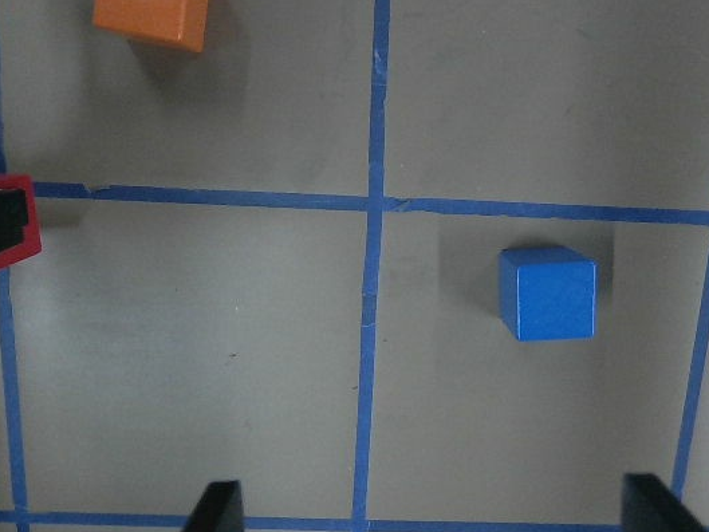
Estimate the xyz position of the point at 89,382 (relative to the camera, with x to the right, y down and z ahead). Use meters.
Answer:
(-0.184, 0.081, 0.441)

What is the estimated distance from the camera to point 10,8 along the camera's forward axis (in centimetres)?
39.3

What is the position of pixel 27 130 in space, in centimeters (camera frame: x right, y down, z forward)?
(-20.9, -8.7, 40.8)

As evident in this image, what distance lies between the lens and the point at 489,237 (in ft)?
1.369

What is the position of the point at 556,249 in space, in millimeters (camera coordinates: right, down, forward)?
(136, -11, 411)

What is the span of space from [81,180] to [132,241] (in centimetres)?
5.1

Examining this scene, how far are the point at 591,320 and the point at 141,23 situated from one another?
314 millimetres

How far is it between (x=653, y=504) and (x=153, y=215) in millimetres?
360

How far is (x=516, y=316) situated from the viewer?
0.379 metres

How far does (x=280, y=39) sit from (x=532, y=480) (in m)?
0.356

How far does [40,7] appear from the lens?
39.2 cm

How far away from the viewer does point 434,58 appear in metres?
0.394

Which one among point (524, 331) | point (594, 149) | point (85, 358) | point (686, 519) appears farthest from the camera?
point (85, 358)

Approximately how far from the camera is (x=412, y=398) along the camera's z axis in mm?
441

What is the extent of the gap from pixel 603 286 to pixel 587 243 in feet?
0.109

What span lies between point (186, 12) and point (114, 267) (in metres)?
0.174

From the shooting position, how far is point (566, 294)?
373 millimetres

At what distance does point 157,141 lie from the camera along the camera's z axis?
1.337ft

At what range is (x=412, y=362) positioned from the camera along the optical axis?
0.436 meters

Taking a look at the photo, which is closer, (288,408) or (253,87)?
(253,87)

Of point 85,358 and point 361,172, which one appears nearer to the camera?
point 361,172

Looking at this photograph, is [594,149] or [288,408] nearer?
[594,149]

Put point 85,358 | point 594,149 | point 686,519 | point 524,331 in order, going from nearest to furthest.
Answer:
point 686,519 → point 524,331 → point 594,149 → point 85,358
